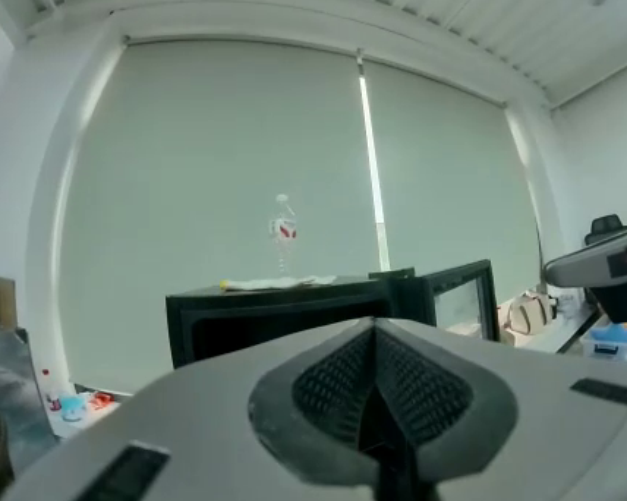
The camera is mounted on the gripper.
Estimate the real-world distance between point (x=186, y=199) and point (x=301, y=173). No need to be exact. about 58 cm
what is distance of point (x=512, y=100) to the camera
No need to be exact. about 139 cm
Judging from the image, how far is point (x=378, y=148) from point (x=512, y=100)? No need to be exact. about 197 cm
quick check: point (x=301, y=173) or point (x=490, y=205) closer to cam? point (x=301, y=173)
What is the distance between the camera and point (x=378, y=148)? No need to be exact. about 120 cm
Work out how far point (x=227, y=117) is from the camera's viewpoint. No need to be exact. about 109 cm
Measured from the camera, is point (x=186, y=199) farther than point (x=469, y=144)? no
